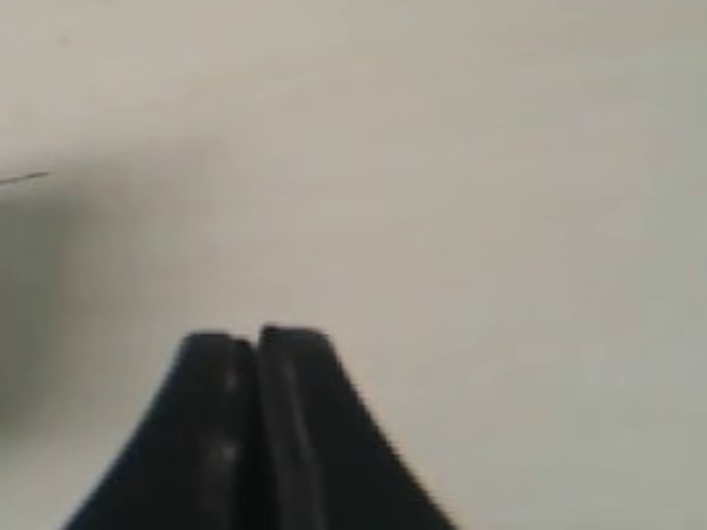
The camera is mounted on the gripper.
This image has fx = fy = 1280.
Operator: How far away does the surface at (243, 105) sit from the point where this was shot?
(A) 0.100 m (B) 0.421 m (C) 0.864 m (D) 0.205 m
Robot: (B)
Operator: Which is farther away in this picture, the surface at (502, 523) or the surface at (157, 241)?
(A) the surface at (157, 241) (B) the surface at (502, 523)
Robot: (A)
Operator: Is the surface at (442, 249) at less than 0.2 m from the camera?
(A) Yes (B) No
Robot: (B)
Operator: Can you tell how far the surface at (533, 37) is from the camera?
(A) 0.416 m (B) 0.296 m
Robot: (A)
